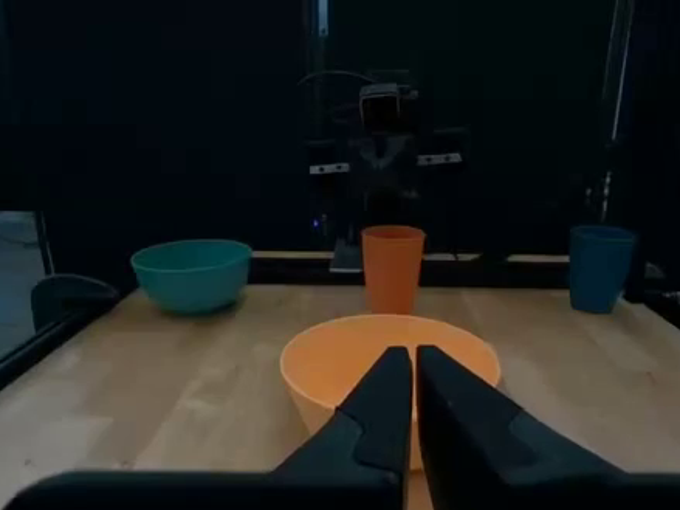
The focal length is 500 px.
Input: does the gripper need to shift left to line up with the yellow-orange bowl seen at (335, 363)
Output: Yes.
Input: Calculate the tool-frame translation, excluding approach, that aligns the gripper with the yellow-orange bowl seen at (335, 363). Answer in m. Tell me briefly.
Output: It's 0.034 meters left and 0.144 meters down.
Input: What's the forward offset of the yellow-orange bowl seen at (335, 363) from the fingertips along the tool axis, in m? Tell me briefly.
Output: Around 0.264 meters to go.
